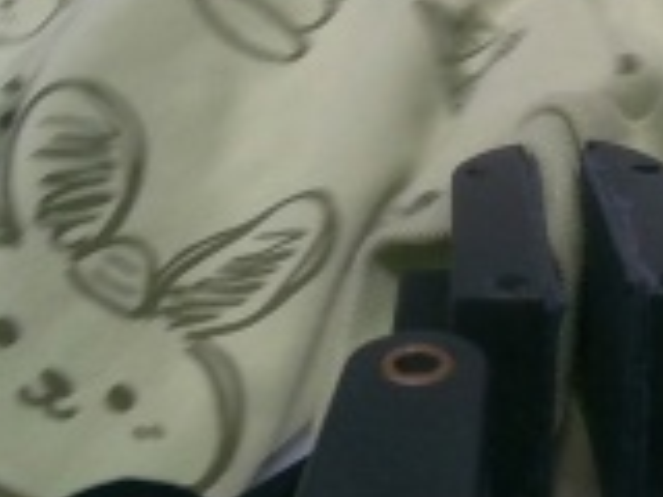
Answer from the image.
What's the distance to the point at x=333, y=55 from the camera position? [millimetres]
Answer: 238mm
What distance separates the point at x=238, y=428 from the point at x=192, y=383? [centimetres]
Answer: 1.2cm
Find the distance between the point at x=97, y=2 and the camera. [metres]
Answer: 0.228m
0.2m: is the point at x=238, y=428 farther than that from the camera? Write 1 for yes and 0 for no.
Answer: 0
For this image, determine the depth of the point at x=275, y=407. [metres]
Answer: 0.174m
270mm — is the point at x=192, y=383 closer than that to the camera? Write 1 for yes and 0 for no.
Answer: 1
